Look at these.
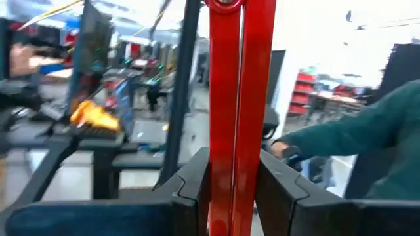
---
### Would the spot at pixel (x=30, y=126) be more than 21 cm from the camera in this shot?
Yes

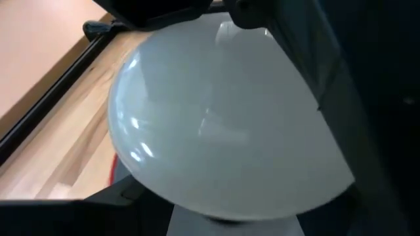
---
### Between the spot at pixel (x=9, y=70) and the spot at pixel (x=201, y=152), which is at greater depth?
The spot at pixel (x=9, y=70)

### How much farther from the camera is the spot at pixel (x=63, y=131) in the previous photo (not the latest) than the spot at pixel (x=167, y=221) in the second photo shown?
52.8 cm

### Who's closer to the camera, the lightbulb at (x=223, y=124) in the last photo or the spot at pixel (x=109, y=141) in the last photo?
The lightbulb at (x=223, y=124) in the last photo

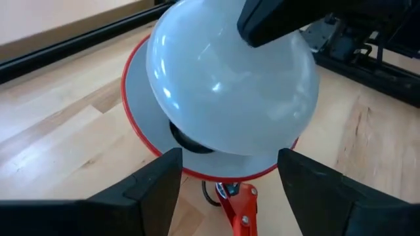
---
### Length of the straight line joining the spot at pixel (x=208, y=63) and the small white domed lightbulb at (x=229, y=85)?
1.4 cm

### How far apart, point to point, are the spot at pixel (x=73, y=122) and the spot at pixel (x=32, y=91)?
9.2 cm

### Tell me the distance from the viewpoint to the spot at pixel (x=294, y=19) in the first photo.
342.5 cm

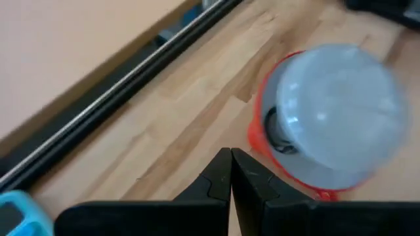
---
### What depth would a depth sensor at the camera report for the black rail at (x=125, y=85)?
32.7 cm

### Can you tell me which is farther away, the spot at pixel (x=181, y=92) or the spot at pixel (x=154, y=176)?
The spot at pixel (x=181, y=92)

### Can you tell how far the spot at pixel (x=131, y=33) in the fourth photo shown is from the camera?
39.1 cm

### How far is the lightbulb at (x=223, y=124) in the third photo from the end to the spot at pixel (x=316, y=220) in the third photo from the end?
4.9 cm

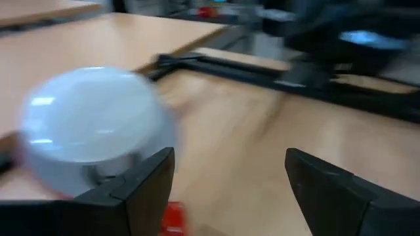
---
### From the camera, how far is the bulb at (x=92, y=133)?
15.5 cm

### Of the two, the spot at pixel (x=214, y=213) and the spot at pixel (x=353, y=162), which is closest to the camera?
The spot at pixel (x=214, y=213)

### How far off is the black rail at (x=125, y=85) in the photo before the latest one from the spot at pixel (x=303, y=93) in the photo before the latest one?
26.9 cm

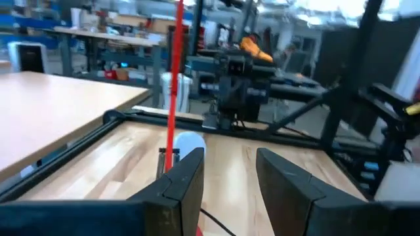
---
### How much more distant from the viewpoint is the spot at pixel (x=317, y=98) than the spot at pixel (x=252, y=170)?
13.4 cm

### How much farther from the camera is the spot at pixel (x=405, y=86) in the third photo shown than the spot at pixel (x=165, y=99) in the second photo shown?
27.9 cm

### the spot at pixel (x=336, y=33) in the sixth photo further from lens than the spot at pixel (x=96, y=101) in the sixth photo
Yes

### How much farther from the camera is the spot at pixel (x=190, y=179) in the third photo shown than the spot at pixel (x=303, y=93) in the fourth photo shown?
8.3 cm

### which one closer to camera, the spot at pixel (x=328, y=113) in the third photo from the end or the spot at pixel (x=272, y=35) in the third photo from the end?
The spot at pixel (x=328, y=113) in the third photo from the end

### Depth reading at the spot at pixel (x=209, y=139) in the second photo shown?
6.3 cm

